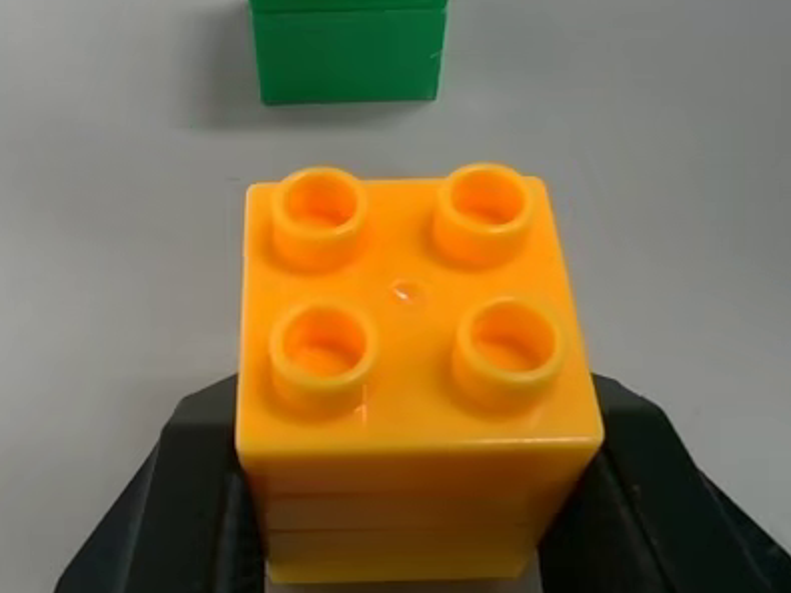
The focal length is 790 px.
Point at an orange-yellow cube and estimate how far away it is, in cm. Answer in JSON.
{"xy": [415, 363], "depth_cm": 7.3}
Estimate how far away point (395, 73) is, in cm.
14.3
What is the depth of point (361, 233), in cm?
8.0
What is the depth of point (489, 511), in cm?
8.0
